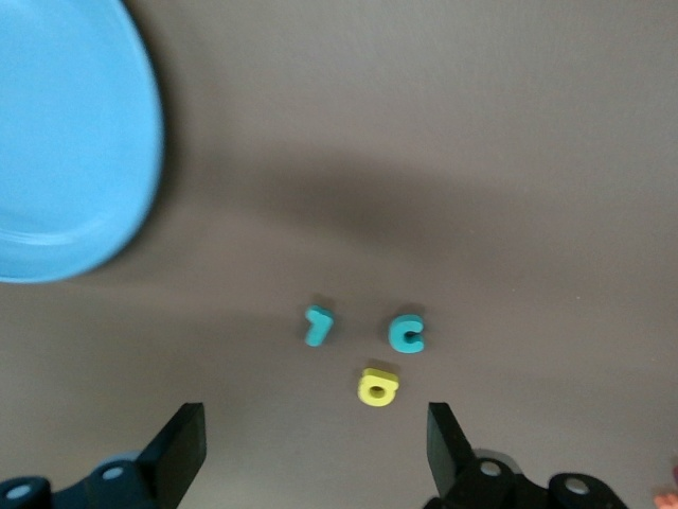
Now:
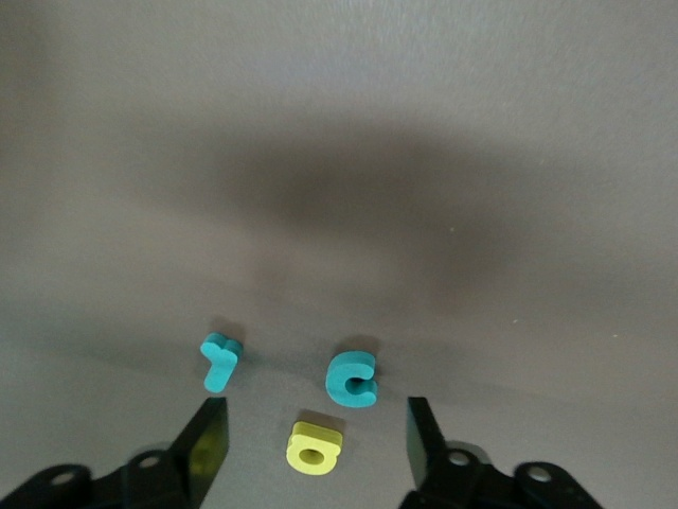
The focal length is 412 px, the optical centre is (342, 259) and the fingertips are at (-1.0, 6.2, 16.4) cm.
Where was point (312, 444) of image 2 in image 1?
[377, 382]
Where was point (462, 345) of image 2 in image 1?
[478, 307]
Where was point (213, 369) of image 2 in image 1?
[314, 329]
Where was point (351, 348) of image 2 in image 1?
[406, 312]
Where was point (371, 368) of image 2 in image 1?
[420, 324]
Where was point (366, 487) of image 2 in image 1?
[415, 414]
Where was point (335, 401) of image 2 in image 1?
[395, 349]
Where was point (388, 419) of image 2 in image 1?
[430, 362]
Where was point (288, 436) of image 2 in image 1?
[360, 377]
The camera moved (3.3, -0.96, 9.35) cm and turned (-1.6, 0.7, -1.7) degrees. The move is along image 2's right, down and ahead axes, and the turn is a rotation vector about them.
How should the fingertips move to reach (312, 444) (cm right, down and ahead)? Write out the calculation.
In image 1: (377, 382)
Lens distortion: small
Corrected for the turn = (377, 382) rotated by (1.6, -0.7, 1.7) degrees = (368, 370)
Disparity in y = 370 - 444 = -74 px
Pixels from centre = 370 - 259 = 111 px
Depth = (focal length × move down - pixels from centre × move ahead) / disparity = (412 × (-0.96) - 111 × 9.35) / (-74) = (-395.52 - 1037.85) / (-74) = -1433.37 / (-74) = 19.4 cm
Right of the camera = (x - centre x) × depth / focal length = (312 - 342) × 19.4 / 412 = -1.4 cm
Down from the camera = (y - centre y) × depth / focal length = (444 - 259) × 19.4 / 412 = 8.7 cm
Offset = (right, down, depth) - fingertips = (-1.4, 8.7, 19.4) - (-1.0, 6.2, 16.4) = (-0.4, 2.5, 3.0) cm
Between the fingers? no
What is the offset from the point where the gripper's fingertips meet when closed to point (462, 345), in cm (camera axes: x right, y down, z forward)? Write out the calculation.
In image 1: (478, 307)
Lens distortion: small
Corrected for the turn = (478, 307) rotated by (1.6, -0.7, 1.7) degrees = (471, 299)
Disparity in y = 299 - 345 = -46 px
Pixels from centre = 299 - 259 = 40 px
Depth = (focal length × move down - pixels from centre × move ahead) / disparity = (412 × (-0.96) - 40 × 9.35) / (-46) = (-395.52 - 374) / (-46) = -769.52 / (-46) = 16.7 cm
Right of the camera = (x - centre x) × depth / focal length = (462 - 342) × 16.7 / 412 = 4.9 cm
Down from the camera = (y - centre y) × depth / focal length = (345 - 259) × 16.7 / 412 = 3.5 cm
Offset = (right, down, depth) - fingertips = (4.9, 3.5, 16.7) - (-1.0, 6.2, 16.4) = (5.9, -2.7, 0.3) cm
Between the fingers? no
